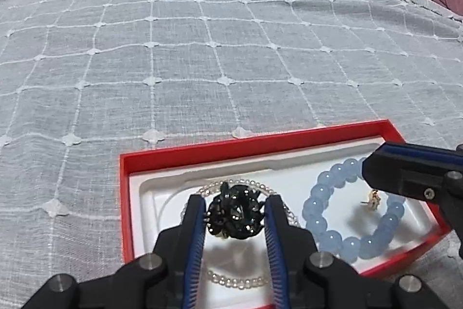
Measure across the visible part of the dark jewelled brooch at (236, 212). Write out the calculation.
Actual size ≈ 2.3 cm
Endpoints: (233, 238), (240, 183)
Apparent size = √((240 - 233)² + (238 - 183)²) = 55 px
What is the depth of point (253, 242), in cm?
14.5
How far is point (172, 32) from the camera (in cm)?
34.7
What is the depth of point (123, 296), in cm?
6.3
